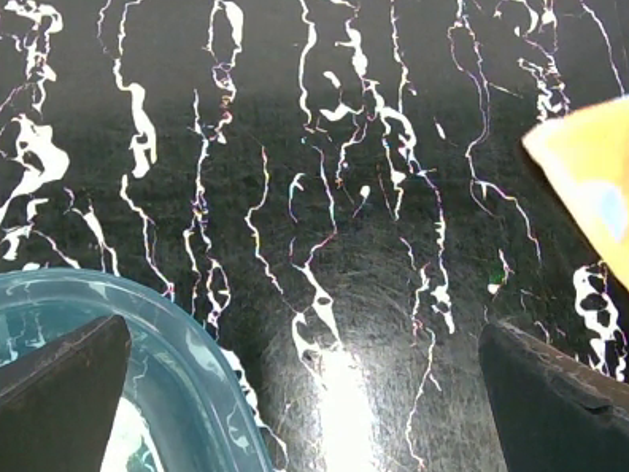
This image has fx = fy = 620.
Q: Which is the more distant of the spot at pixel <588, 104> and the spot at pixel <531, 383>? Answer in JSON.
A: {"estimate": "spot at pixel <588, 104>"}
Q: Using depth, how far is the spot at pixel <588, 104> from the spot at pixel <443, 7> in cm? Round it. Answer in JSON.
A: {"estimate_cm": 11}
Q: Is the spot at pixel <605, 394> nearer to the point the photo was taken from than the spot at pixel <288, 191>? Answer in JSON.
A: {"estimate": true}
